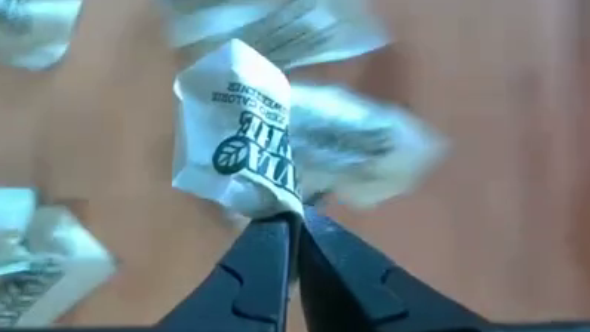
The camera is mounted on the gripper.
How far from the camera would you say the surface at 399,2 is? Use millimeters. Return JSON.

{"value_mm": 159}

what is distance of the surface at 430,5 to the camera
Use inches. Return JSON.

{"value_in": 6.3}

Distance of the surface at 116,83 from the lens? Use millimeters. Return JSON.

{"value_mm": 150}

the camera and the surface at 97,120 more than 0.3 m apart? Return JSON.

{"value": false}

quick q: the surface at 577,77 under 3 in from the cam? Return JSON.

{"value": false}

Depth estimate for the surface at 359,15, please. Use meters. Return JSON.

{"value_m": 0.158}

